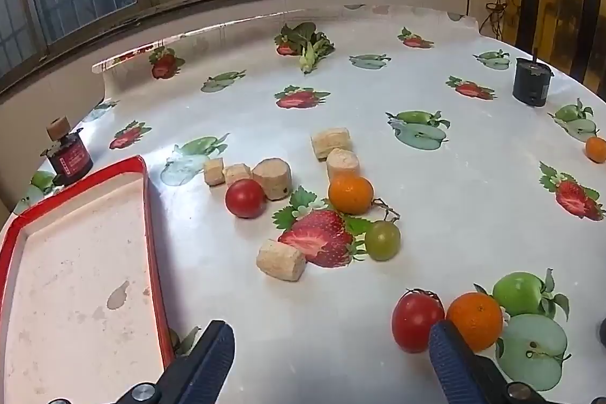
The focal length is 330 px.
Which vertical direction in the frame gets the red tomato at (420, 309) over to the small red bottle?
up
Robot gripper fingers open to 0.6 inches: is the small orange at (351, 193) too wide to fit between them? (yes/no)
Yes
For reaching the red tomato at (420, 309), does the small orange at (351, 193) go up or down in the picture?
down
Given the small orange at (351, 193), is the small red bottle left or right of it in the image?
left
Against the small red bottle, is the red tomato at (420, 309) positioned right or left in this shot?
right
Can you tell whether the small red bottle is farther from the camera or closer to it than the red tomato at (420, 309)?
farther
